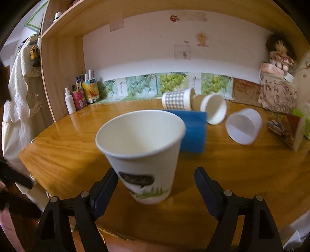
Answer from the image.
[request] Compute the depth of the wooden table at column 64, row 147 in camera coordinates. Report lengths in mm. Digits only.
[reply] 225
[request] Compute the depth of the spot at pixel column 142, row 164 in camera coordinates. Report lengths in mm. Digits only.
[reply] 70
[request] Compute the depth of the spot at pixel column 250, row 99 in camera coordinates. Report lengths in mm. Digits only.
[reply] 429
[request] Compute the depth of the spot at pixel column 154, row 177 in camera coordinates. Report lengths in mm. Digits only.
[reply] 82
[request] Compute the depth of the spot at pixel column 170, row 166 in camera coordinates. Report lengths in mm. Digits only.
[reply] 85
